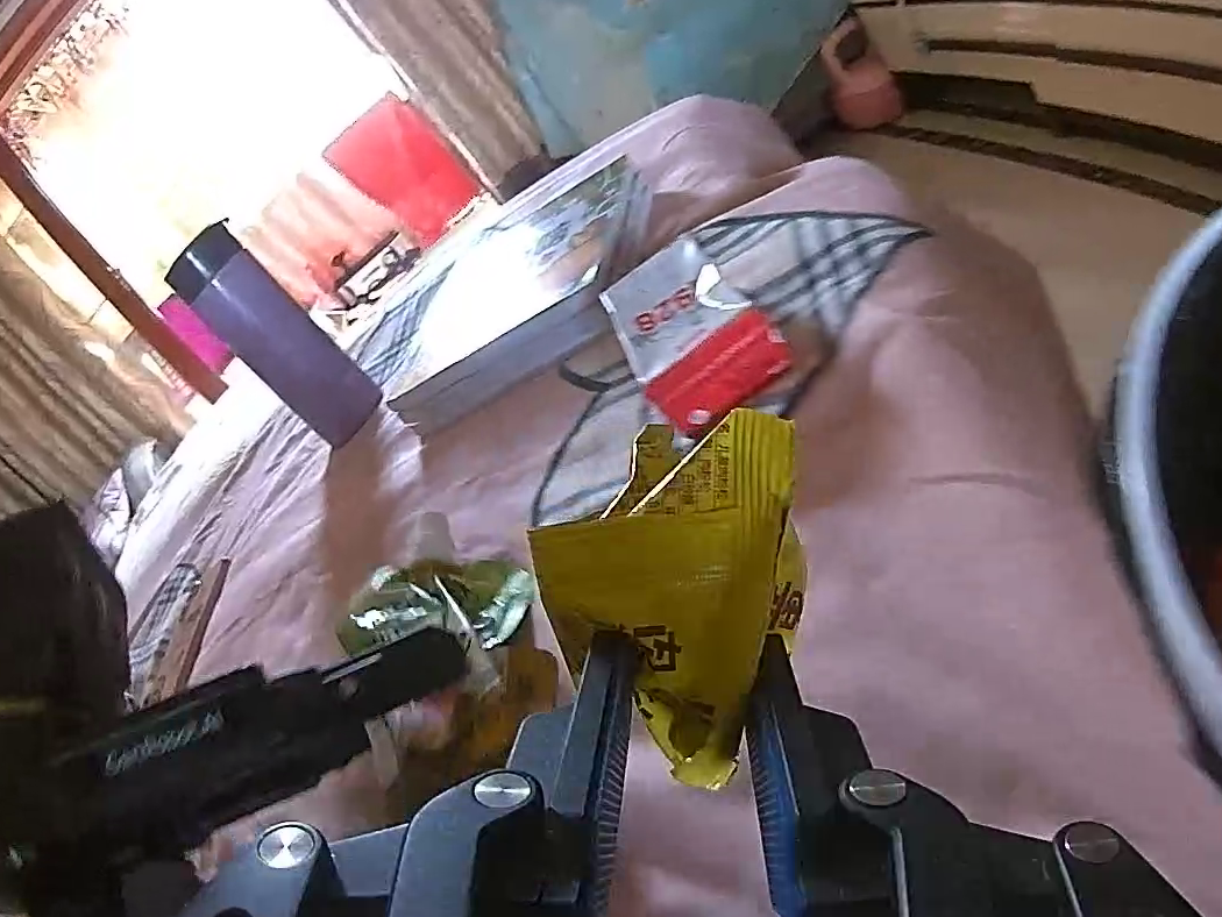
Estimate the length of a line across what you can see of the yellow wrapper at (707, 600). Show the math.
Real span ≈ 4.3 cm
Edges: (549, 614), (803, 592)
Apparent span = √((803 − 549)² + (614 − 592)²) = 255 px
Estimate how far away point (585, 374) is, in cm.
34.3
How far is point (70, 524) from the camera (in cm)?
13.9
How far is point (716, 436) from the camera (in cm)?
12.2
